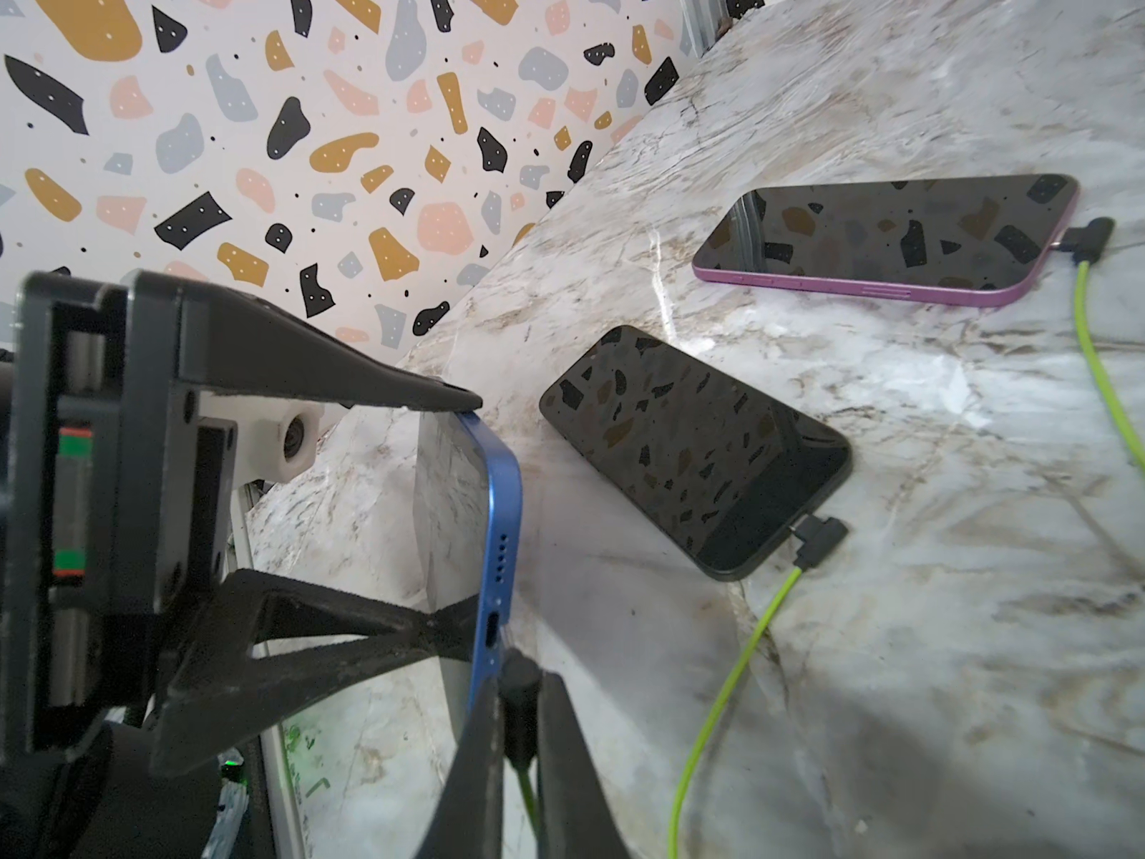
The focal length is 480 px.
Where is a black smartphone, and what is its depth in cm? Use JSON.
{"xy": [725, 463], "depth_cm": 19.8}
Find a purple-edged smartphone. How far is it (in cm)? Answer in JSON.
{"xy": [925, 240], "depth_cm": 21.3}
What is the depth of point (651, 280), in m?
0.314
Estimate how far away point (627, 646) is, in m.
0.180
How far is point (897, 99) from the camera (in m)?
0.299
